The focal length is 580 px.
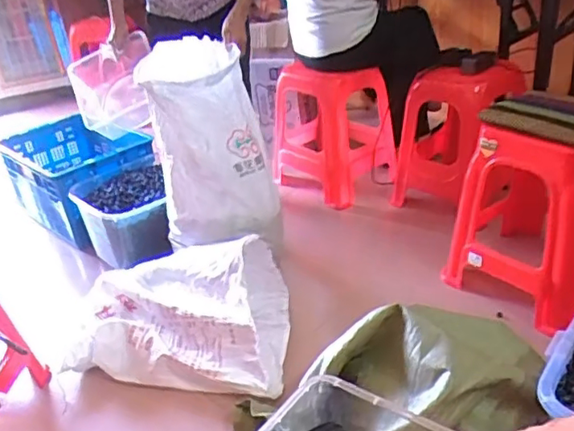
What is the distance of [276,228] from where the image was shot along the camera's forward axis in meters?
1.54

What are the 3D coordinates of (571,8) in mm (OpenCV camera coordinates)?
(1095, -798, 2230)

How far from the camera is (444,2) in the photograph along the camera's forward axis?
85.52 inches

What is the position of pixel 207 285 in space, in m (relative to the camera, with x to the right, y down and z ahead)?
(-0.196, 0.173, 1.421)

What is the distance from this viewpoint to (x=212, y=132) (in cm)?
138.5

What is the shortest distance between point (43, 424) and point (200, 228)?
1.996 ft

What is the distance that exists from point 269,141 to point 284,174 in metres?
0.19

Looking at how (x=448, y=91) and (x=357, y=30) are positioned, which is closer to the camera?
(x=448, y=91)

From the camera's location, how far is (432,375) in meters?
1.00

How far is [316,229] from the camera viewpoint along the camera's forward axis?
181.8cm

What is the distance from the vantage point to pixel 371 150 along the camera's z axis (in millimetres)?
2182

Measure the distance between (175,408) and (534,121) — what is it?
1098mm

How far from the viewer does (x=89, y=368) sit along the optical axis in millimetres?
1434

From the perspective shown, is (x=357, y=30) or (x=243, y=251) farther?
(x=357, y=30)

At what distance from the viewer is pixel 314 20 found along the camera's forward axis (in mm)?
1980

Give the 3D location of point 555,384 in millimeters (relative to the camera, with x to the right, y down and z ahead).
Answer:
(451, 284, 972)

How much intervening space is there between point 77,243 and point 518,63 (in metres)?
1.62

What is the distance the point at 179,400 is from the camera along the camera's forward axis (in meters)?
1.41

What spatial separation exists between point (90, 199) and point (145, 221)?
20.6 cm

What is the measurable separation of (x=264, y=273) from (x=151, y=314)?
30.5 centimetres

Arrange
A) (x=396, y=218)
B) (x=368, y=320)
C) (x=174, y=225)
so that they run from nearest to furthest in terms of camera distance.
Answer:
(x=368, y=320) < (x=174, y=225) < (x=396, y=218)

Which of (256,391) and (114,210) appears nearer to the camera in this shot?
(256,391)

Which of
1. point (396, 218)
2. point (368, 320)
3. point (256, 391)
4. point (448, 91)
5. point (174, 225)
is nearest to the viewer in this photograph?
point (368, 320)
